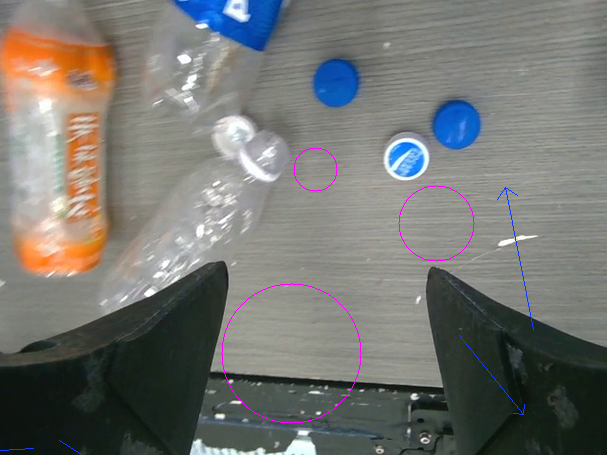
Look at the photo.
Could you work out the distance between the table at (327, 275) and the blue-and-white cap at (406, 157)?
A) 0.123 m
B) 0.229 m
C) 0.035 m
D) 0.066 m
A)
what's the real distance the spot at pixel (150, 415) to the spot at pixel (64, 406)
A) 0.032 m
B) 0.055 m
A)
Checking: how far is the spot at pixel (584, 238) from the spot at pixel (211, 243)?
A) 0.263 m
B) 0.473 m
A)
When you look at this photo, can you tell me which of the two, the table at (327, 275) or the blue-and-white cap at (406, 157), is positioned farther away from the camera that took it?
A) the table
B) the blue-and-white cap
A)
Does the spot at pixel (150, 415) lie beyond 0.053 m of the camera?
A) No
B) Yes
B)
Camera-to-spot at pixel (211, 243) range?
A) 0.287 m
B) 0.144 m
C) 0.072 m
A)
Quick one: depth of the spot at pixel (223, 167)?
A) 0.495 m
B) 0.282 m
B)
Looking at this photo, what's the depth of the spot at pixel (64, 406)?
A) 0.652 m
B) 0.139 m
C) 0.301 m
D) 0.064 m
D)
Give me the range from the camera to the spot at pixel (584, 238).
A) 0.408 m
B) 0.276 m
B)
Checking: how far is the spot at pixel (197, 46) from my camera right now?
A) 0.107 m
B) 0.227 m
B)
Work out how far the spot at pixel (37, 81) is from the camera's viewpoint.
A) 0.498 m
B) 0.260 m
B)
